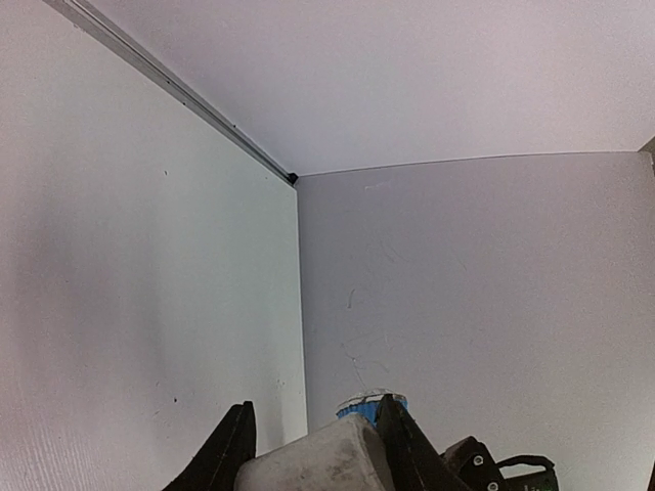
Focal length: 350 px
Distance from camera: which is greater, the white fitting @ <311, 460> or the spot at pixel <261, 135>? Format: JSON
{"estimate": "spot at pixel <261, 135>"}
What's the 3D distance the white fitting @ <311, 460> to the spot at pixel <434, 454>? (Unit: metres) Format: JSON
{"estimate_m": 0.031}
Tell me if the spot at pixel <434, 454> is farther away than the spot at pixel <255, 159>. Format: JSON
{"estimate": false}
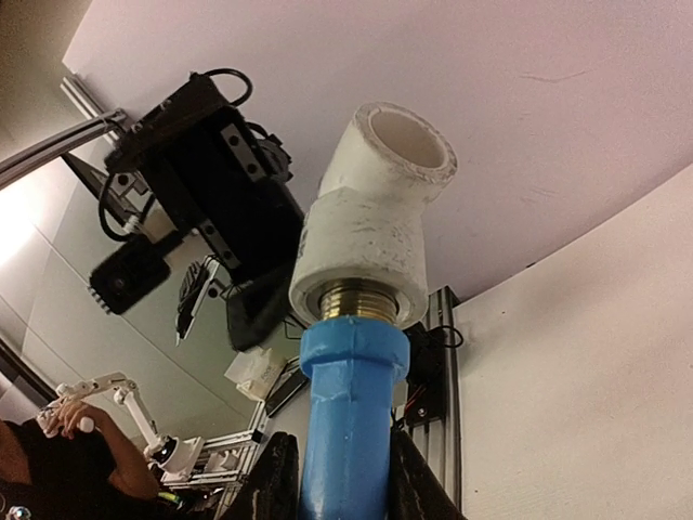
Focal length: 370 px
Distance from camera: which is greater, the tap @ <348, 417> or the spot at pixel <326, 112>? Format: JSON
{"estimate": "spot at pixel <326, 112>"}
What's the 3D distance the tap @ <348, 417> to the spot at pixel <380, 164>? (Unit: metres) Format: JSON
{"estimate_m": 0.063}
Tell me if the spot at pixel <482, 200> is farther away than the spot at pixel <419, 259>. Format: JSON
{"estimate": true}
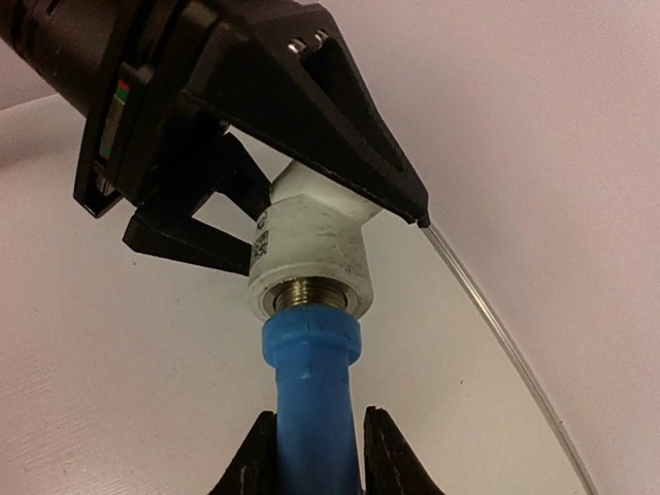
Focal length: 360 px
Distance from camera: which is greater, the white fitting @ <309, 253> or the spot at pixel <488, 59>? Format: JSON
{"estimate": "spot at pixel <488, 59>"}
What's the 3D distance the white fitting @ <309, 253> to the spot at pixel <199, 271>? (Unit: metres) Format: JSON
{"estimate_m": 0.293}
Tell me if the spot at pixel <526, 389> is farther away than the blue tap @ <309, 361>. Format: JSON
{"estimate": true}
